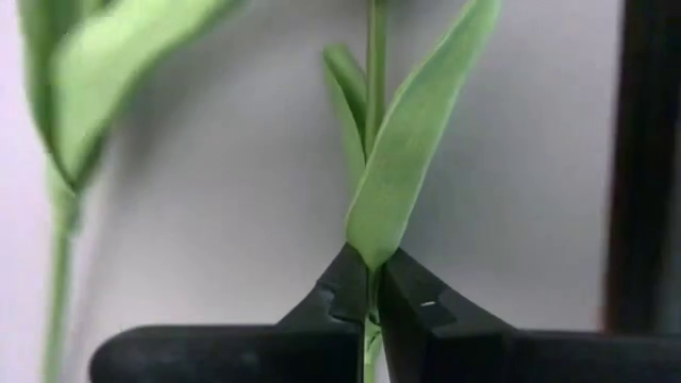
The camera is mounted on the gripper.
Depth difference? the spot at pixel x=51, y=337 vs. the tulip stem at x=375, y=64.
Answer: 53mm
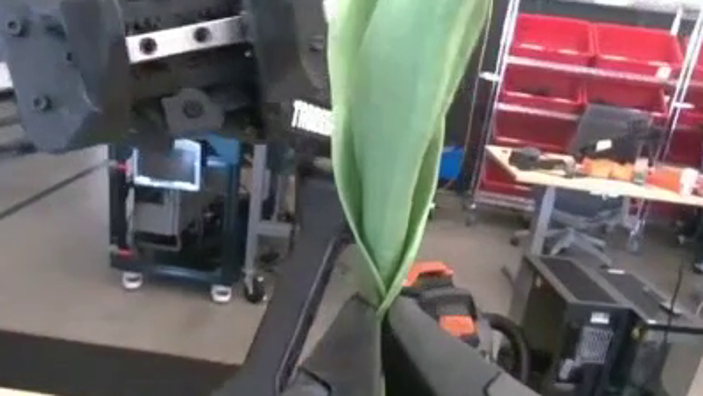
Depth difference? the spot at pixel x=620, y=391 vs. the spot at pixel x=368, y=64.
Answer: 1922mm
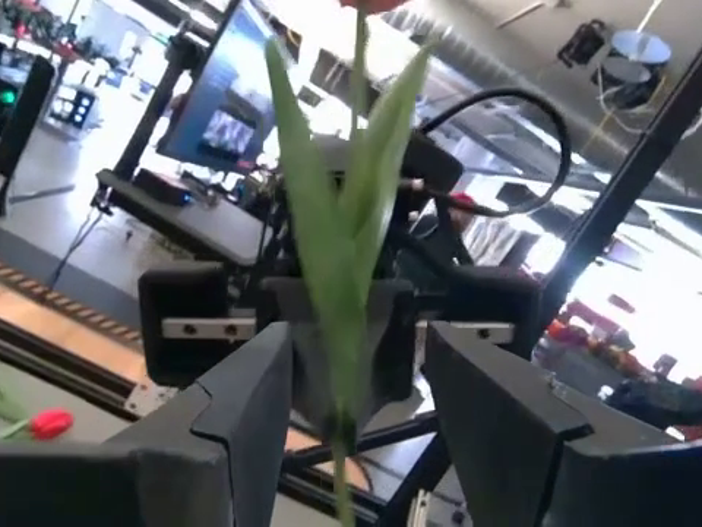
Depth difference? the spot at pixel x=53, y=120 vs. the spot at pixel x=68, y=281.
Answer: 2054mm
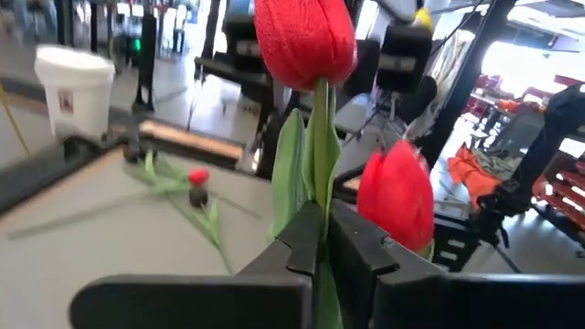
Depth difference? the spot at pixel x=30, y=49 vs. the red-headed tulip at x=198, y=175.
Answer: 3031mm
